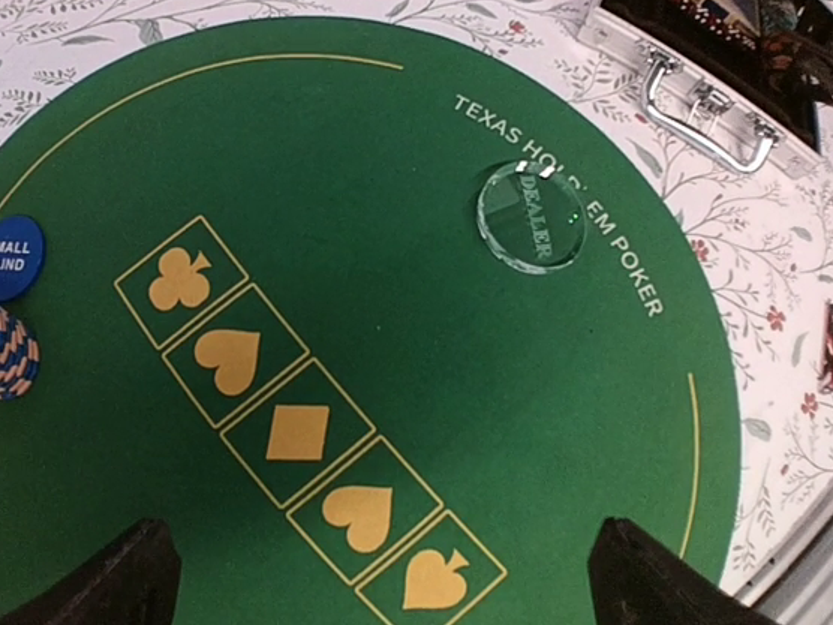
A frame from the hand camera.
Input: right shift needed to reach the blue small-blind disc at (8, 263)?
Output: No.
Input: How far must I push the gripper forward so the fingertips line up with the case handle at (664, 65)?
Output: 24.9cm.
Input: I need to point straight at the case handle at (664, 65). How much left/right, how much up/down?
Output: Right by 18.1cm; up by 10.4cm.
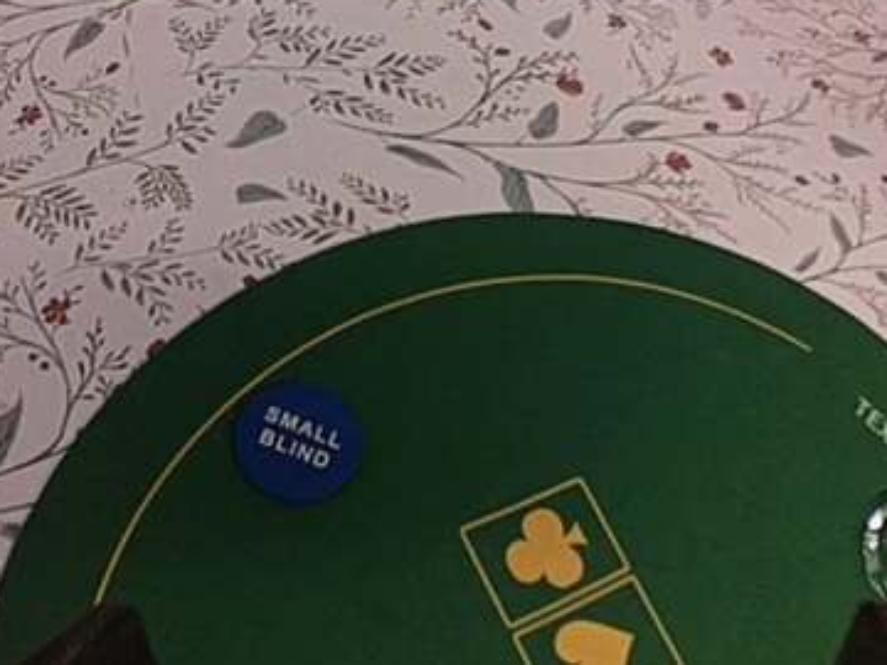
Input: right shift needed to reach the blue disc at (299, 437)?
Output: No.
Input: How far must I push the gripper forward so the fingertips line up with the blue disc at (299, 437)?
Output: 18.2cm.
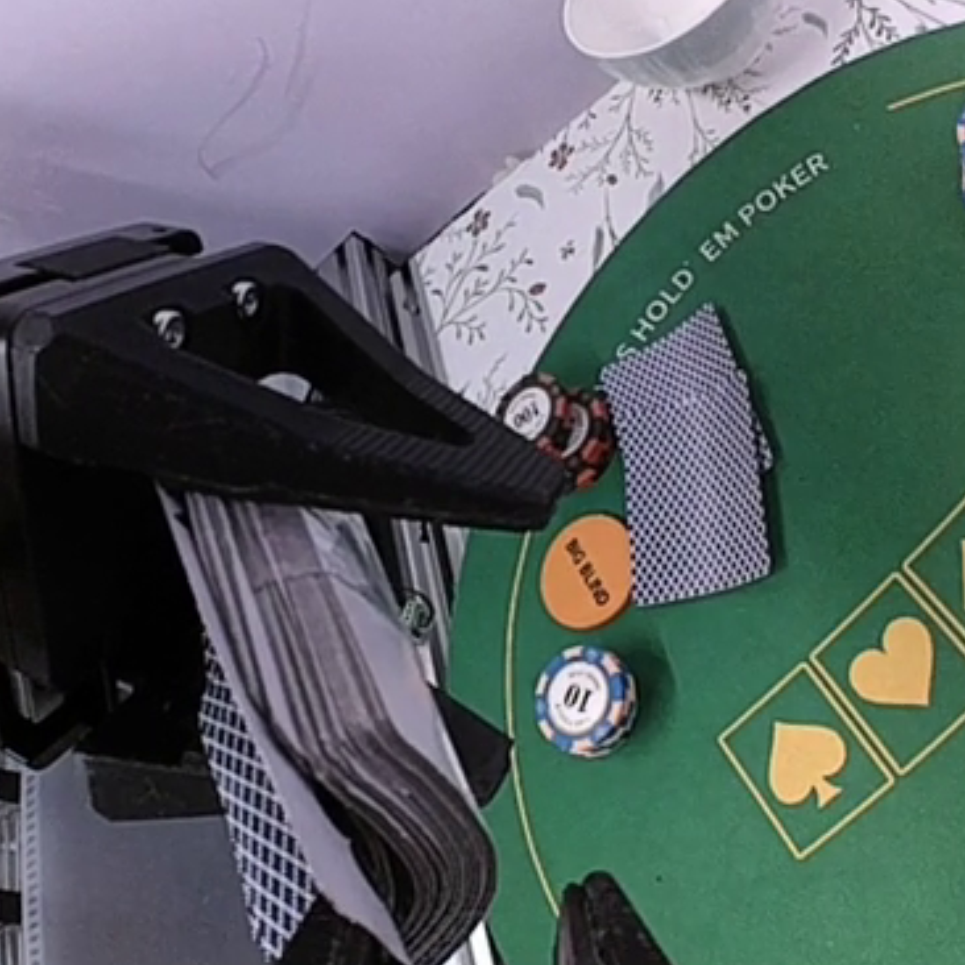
Input: right shift needed to reach the orange disc at (589, 560)?
Output: Yes.
Input: How far must I push the gripper forward so the fingertips line up with the orange disc at (589, 560)?
Output: 25.3cm.
